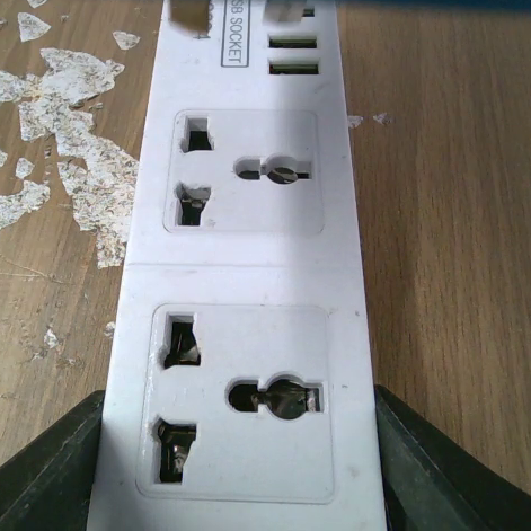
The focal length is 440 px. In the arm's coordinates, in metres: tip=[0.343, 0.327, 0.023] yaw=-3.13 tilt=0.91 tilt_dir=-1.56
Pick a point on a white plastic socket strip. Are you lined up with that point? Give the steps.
White plastic socket strip: at (239, 418)
Going straight down, the gripper lands at: (237, 413)
Error right in the picture ≈ 0.001 m
Error up in the picture ≈ -0.003 m
Picture right, in the arm's axes = (cos(yaw), sin(yaw)) = (cos(-3.13), sin(-3.13)) = (-1.000, -0.012)
Picture up, in the arm's axes = (-sin(yaw), cos(yaw)) = (0.012, -1.000)
Move = error right · picture right + error up · picture up = 0.001 · (-1.000, -0.012) + (-0.003) · (0.012, -1.000) = (-0.001, 0.003) m
New position = tip + move = (0.343, 0.327) + (-0.001, 0.003) = (0.342, 0.330) m
Distance to move = √((-0.001)² + 0.003²) = 0.003 m
Lined up (within 0.02 m)? 0.003 < 0.02, so yes
